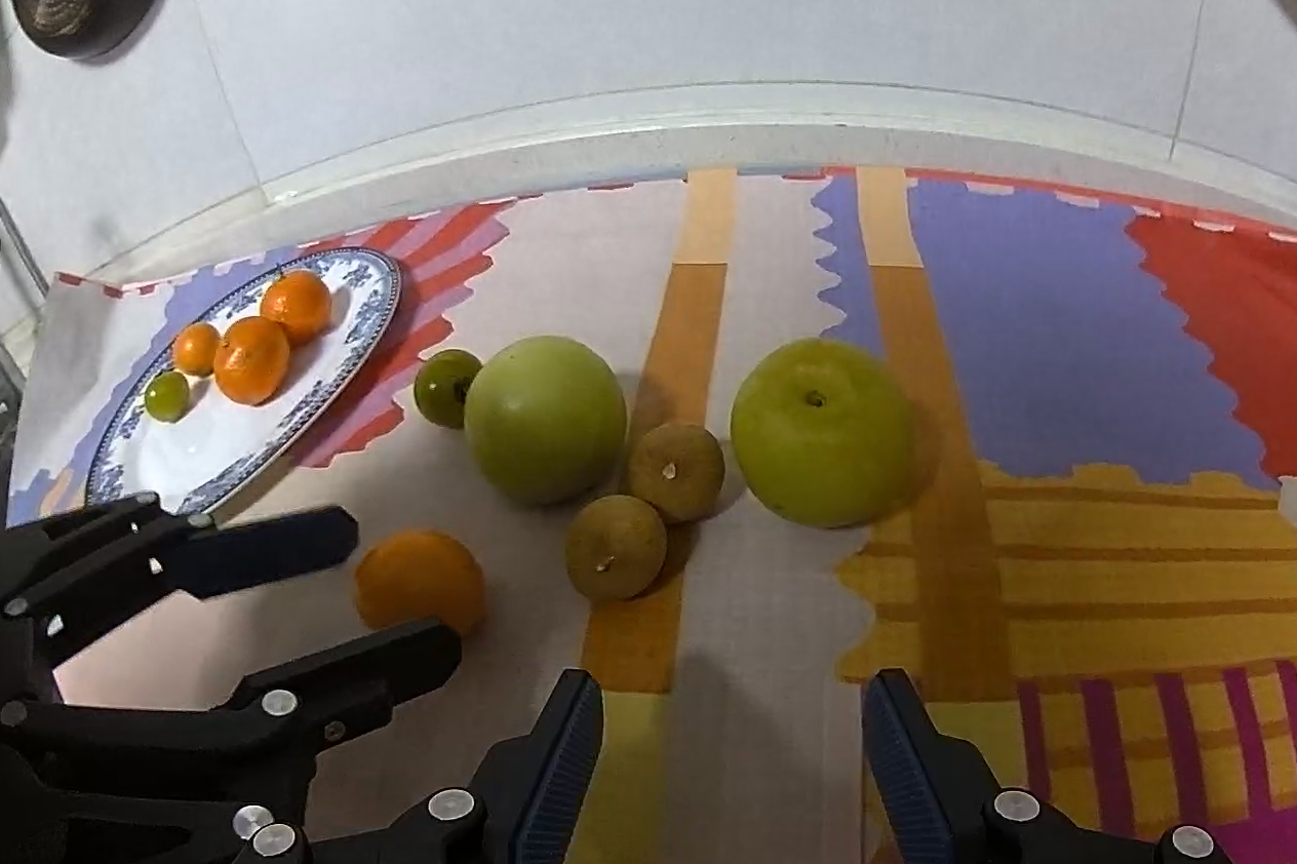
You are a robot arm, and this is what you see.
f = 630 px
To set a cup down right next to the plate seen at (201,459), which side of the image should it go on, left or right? left
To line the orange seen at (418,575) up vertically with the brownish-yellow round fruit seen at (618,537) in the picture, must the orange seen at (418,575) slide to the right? yes
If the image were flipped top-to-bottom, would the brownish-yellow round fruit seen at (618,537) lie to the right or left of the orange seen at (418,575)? right
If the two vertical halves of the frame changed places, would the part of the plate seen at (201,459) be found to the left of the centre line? no
